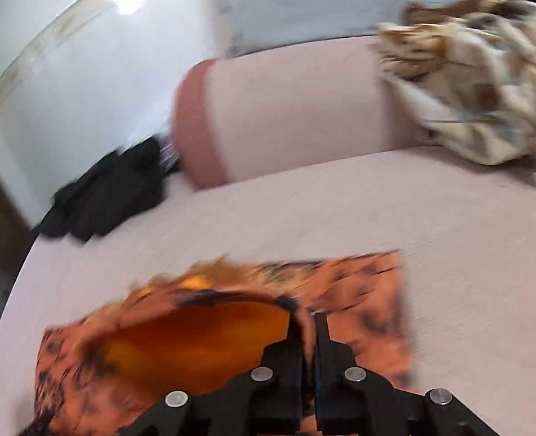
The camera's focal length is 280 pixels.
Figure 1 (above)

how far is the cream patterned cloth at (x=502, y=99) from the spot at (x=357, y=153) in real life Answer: approx 29.5 centimetres
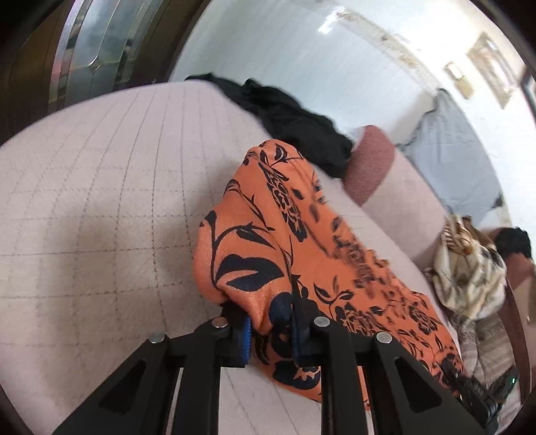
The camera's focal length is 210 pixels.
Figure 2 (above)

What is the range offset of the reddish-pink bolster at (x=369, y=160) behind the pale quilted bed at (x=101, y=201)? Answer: Roughly 36.9 centimetres farther from the camera.
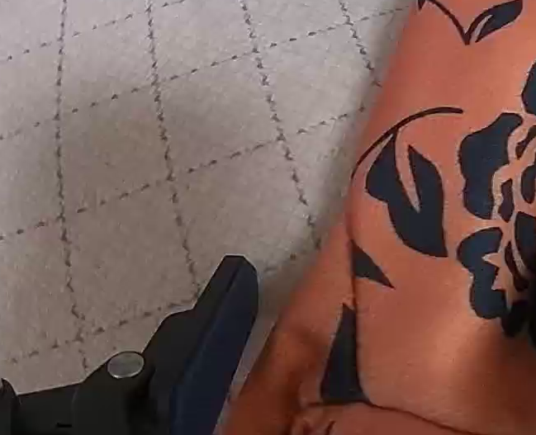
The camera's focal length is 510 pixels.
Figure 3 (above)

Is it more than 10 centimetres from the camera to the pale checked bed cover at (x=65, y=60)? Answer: yes
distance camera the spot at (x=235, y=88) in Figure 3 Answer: The depth is 14.4 centimetres.
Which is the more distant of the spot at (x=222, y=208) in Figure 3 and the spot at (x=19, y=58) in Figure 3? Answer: That would be the spot at (x=19, y=58) in Figure 3.
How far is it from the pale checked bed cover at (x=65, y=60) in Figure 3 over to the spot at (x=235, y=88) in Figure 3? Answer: Around 6.0 centimetres.
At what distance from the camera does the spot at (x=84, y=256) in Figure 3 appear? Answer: The depth is 12.6 centimetres.
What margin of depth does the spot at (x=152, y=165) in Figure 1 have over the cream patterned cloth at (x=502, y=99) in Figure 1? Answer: About 29.6 centimetres.
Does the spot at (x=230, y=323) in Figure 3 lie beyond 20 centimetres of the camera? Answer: no
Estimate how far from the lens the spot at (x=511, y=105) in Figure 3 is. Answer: Around 11.3 centimetres.
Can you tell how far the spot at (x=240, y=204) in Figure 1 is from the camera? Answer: Estimated at 44.4 centimetres.
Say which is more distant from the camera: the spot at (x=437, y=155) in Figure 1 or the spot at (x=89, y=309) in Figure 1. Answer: the spot at (x=437, y=155) in Figure 1
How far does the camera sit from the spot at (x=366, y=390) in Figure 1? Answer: The spot at (x=366, y=390) in Figure 1 sits about 6.2 centimetres away.
